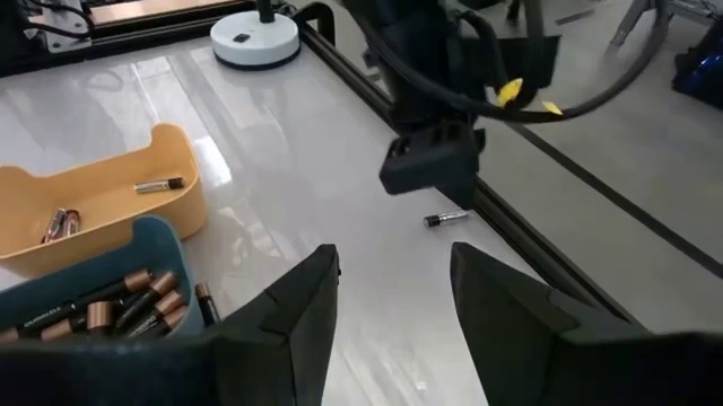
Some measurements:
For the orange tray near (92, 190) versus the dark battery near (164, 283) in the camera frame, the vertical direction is up.
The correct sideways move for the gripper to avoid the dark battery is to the right.
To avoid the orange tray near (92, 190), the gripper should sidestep right.
